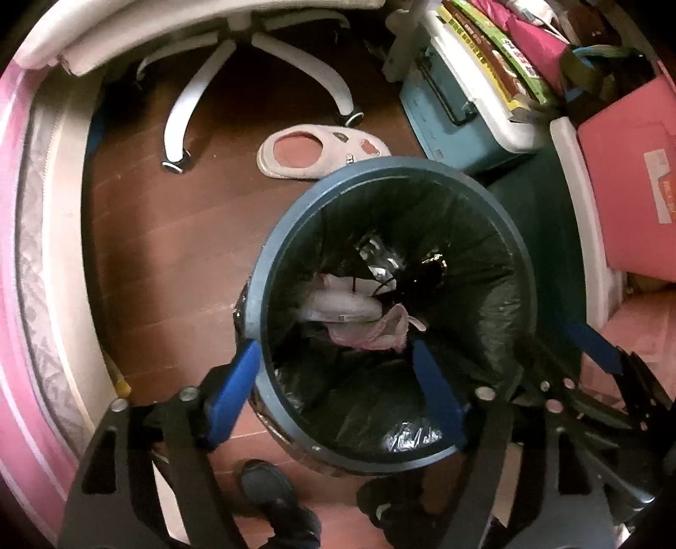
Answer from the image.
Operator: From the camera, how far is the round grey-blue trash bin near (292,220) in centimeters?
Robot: 17.4
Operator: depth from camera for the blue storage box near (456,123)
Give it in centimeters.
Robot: 36.0
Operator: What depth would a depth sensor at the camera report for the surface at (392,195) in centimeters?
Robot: 23.5
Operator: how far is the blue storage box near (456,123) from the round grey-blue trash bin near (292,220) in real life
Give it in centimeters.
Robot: 37.7
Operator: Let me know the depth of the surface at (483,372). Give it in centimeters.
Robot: 23.6
